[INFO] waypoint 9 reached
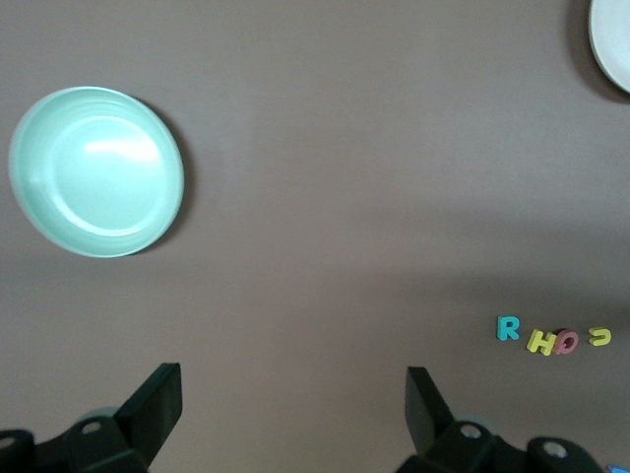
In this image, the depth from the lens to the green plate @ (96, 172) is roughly 46.9 cm.
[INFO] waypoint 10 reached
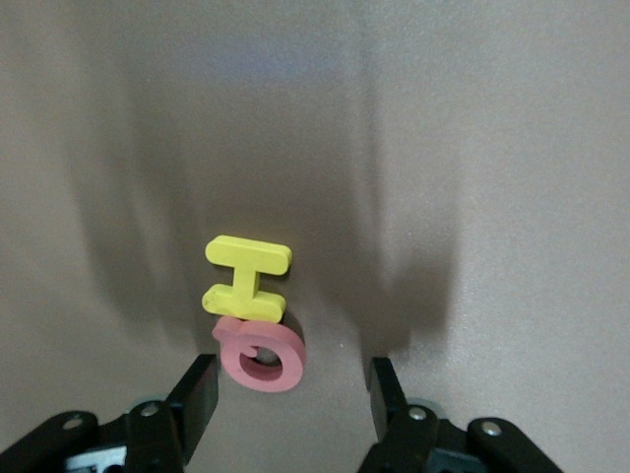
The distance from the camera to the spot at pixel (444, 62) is 12.4 cm.
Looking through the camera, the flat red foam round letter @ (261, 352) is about 15.1 cm away.
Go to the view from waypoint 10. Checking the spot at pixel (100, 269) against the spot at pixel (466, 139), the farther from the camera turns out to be the spot at pixel (100, 269).
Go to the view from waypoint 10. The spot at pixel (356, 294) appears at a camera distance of 14.6 cm.
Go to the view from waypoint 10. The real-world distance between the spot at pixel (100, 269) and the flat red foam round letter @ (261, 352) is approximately 7.4 cm.
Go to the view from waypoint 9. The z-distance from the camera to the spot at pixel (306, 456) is 55.2 cm.
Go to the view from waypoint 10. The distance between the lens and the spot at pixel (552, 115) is 12.4 cm.
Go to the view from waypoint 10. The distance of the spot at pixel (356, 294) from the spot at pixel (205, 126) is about 8.3 cm.
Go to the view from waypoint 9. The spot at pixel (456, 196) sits 48.5 cm from the camera.
